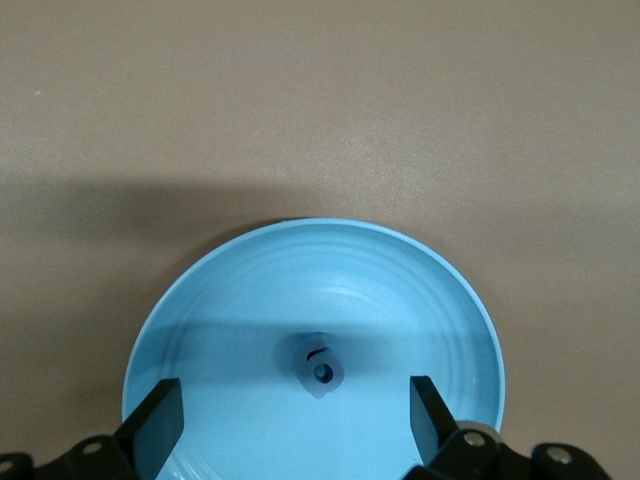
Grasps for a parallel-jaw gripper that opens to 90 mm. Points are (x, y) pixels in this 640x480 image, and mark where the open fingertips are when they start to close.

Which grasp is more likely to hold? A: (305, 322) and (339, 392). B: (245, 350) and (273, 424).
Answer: A

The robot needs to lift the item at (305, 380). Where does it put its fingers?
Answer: [[282, 384], [351, 336]]

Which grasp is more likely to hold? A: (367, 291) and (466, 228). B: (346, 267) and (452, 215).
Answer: A

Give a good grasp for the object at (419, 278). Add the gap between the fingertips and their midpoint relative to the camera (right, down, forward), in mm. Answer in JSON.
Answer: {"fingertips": [[300, 290], [315, 171]], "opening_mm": 62, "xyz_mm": [-7, -5, 201]}

